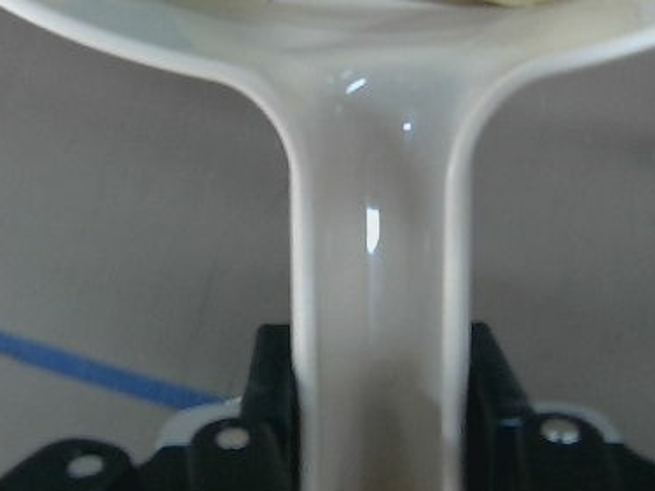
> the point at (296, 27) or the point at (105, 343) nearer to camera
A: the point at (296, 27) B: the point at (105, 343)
A
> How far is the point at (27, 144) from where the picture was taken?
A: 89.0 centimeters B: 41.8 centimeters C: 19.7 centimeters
B
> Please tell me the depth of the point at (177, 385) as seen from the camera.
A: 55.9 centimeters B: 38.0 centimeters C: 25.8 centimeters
B
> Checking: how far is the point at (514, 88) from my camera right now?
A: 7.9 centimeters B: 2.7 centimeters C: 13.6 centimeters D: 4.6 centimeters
C
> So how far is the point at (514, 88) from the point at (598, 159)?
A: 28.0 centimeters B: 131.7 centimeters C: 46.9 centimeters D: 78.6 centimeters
A
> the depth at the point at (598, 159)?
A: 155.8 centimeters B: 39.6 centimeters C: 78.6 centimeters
B
